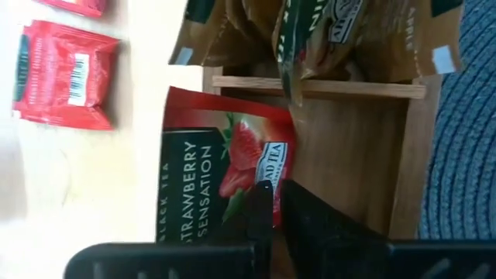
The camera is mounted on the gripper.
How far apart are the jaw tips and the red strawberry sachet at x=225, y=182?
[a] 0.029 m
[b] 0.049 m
a
